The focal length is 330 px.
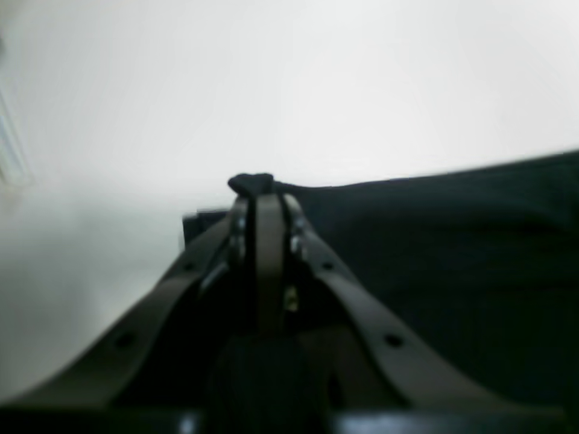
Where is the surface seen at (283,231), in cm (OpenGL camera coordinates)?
(-0.2, -0.5, -10.4)

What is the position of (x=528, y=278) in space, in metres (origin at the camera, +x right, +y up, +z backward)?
(0.137, -0.036, -0.201)

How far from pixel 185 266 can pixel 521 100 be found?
268mm

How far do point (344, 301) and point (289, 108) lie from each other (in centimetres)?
18.3

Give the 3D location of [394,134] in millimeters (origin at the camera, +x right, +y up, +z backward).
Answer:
(72, 57, -236)

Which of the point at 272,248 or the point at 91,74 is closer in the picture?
the point at 272,248

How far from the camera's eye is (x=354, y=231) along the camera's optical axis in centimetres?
20.1

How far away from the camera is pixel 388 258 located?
20.0cm

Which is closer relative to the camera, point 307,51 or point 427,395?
point 427,395

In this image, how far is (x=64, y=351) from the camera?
19.2 cm

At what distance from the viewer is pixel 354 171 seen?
23.0 centimetres

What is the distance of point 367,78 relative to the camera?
0.789ft

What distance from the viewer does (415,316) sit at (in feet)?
0.640

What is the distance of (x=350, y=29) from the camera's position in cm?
24.5

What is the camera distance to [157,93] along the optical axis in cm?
22.2

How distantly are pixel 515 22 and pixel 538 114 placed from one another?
74 millimetres

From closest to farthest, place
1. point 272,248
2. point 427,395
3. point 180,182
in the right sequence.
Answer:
point 427,395 < point 272,248 < point 180,182

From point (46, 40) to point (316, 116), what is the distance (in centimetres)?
20.3

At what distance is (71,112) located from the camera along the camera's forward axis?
8.43 inches

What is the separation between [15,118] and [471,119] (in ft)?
1.041

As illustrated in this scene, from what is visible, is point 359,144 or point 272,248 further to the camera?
point 359,144

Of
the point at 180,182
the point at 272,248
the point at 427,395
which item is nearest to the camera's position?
the point at 427,395

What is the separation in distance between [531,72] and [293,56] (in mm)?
172
